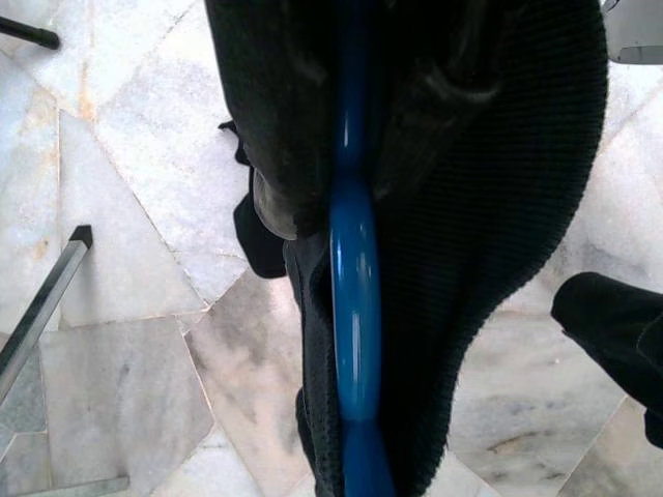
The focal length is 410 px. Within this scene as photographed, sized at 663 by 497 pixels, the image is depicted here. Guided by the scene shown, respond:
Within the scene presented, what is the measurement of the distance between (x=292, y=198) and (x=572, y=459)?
0.853 metres

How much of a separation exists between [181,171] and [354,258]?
64.4 centimetres

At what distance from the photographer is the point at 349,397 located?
0.240 feet

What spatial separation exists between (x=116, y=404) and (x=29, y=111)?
0.505 meters

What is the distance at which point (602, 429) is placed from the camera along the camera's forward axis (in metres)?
0.703

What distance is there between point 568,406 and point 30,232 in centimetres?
95.3

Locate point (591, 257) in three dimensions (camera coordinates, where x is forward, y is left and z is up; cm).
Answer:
(66.0, -42.1, -0.6)

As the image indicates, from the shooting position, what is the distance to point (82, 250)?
650mm

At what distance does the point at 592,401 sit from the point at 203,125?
0.794m

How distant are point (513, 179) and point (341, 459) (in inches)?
2.34

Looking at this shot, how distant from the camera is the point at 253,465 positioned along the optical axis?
718 millimetres

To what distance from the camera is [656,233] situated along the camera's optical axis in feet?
2.143

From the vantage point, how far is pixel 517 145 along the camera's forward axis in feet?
0.241

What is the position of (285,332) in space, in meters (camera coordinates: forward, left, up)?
(0.686, 0.077, -0.132)

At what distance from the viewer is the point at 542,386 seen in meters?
0.694

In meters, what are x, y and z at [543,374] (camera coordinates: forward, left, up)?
(0.691, -0.360, -0.205)

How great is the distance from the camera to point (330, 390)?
77 millimetres

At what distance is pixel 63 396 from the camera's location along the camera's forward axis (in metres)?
0.711
